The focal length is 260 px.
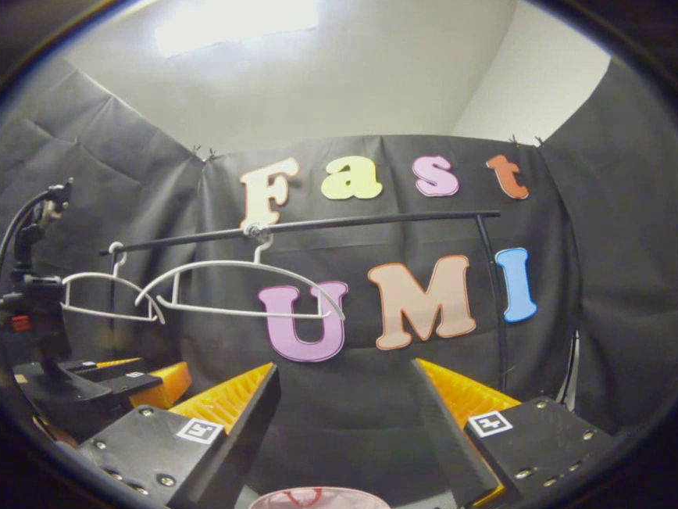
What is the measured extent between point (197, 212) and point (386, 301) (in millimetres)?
863

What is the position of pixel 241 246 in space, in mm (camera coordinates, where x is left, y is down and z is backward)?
(365, -35, -887)

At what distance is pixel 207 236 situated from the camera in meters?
0.455

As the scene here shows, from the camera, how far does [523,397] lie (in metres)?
0.607

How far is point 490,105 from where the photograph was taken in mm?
1351

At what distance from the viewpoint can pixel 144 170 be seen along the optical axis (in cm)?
68.3

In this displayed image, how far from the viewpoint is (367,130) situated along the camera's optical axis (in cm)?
202.5

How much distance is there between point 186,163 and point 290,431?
4.355ft

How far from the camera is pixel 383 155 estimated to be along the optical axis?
1.012 metres

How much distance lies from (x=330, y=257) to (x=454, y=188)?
23.98 inches

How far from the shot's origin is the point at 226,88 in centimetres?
129.9

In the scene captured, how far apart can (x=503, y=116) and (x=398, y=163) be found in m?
1.192

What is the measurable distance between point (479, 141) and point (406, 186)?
0.577 metres

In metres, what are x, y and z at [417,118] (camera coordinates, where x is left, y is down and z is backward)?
(-0.714, -1.422, -1.891)

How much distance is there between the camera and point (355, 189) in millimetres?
942

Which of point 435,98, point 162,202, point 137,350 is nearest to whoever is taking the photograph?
point 137,350

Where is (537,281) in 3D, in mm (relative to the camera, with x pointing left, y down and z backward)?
(-774, 114, -742)

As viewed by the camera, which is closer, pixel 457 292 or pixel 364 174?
pixel 457 292

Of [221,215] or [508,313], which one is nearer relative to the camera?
[508,313]

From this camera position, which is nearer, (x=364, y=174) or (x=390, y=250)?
(x=390, y=250)

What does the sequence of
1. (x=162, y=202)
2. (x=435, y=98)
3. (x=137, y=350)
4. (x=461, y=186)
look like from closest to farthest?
(x=137, y=350), (x=162, y=202), (x=461, y=186), (x=435, y=98)

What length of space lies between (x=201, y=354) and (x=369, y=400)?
0.627 meters

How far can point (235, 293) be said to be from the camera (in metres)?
0.840
